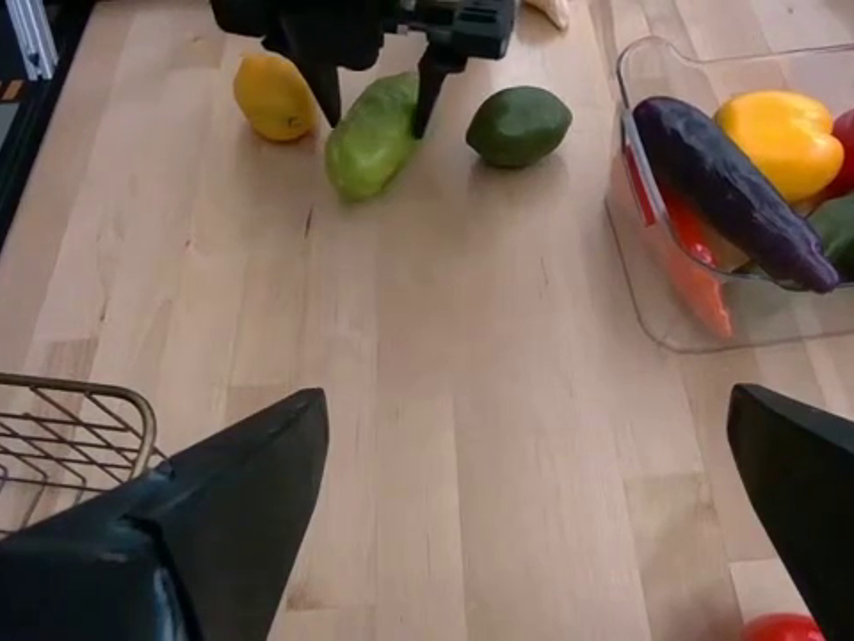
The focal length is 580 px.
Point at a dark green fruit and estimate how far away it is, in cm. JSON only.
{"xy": [518, 125], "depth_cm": 39.6}
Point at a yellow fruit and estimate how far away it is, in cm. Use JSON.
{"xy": [274, 93], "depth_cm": 42.1}
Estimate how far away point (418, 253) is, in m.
0.40
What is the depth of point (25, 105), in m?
0.49
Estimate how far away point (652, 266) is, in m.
0.39
